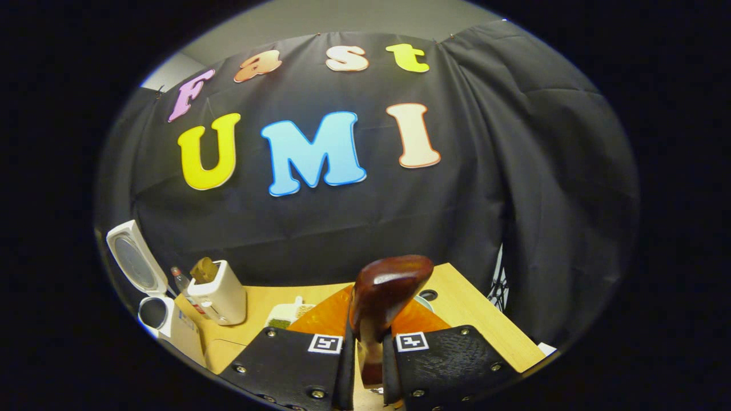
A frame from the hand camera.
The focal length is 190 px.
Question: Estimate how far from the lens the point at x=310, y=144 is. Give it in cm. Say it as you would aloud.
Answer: Fifty-nine centimetres.

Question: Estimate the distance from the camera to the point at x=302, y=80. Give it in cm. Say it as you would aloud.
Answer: Fifty-three centimetres.

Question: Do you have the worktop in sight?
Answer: Yes.

